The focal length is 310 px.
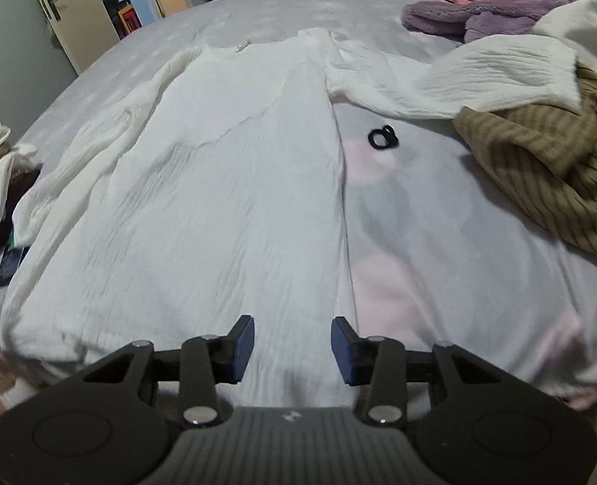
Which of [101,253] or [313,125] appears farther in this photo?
[313,125]

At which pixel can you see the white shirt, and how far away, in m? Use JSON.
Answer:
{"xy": [224, 201], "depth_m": 0.295}

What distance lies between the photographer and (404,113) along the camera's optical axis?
12.61 inches

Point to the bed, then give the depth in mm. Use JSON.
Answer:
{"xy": [447, 226], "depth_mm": 238}

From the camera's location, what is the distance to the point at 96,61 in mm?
1056

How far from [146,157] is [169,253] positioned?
18.5 cm

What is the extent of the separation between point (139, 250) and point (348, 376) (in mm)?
253

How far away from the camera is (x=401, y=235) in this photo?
24.1 centimetres

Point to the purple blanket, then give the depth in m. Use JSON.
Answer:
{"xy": [489, 18], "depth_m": 0.360}

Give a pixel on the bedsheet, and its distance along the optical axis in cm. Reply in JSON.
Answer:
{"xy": [447, 260], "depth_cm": 22.2}

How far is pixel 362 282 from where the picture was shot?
0.23m

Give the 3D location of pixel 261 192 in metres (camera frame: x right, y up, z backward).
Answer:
(-0.034, 0.047, -0.292)

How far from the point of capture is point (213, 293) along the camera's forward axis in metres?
0.24

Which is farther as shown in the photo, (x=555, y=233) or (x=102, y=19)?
(x=102, y=19)

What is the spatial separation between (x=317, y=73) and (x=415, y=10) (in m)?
0.32

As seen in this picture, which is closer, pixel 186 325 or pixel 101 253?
pixel 186 325

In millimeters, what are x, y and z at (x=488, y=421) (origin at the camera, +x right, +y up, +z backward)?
(40, -37, -49)

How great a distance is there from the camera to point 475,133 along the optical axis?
22.3 cm

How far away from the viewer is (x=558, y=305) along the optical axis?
0.591ft

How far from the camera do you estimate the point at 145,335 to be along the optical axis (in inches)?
8.85

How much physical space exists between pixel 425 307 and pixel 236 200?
0.629 feet
